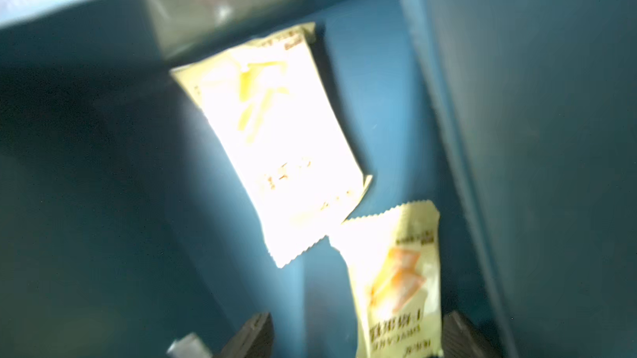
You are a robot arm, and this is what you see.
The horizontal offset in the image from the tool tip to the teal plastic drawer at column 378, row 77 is 0.9cm to the right.
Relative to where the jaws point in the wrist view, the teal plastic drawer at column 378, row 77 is 7.2cm up.
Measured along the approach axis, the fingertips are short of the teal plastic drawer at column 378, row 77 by 6.6cm.
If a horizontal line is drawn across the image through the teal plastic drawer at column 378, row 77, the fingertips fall below it.
